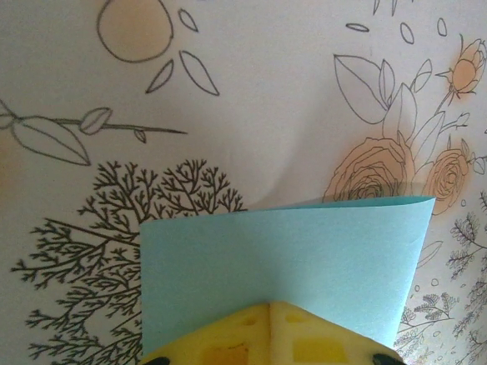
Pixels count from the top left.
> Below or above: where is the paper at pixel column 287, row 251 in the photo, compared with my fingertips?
above
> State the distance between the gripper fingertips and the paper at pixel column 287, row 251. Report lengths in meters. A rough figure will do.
0.02 meters
